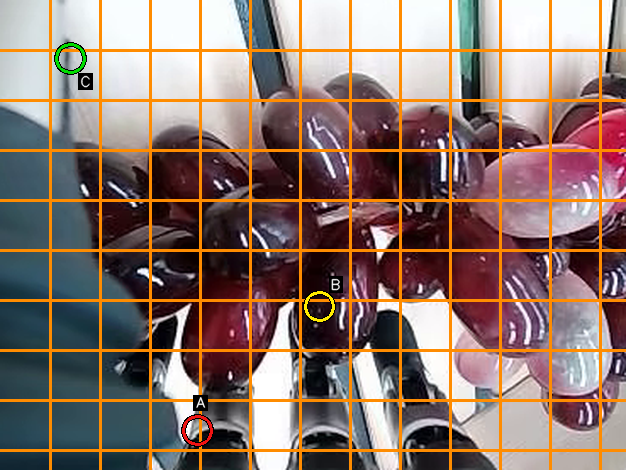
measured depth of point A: 0.141 meters
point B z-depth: 0.142 meters
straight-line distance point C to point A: 0.096 meters
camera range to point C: 0.109 meters
